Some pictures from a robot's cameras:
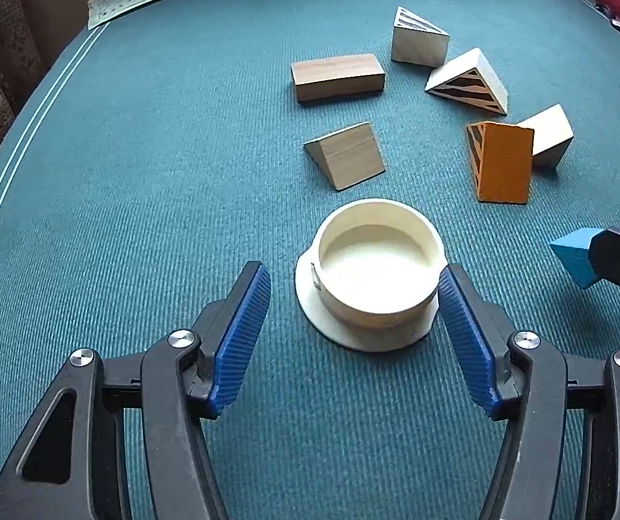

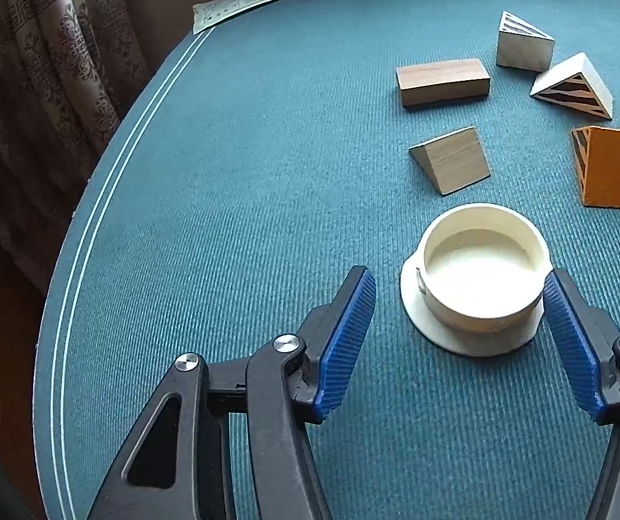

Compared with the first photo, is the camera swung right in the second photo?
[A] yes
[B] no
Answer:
B
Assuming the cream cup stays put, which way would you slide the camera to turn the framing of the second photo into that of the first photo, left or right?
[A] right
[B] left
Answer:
A
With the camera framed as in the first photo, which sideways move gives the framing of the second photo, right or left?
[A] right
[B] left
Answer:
B
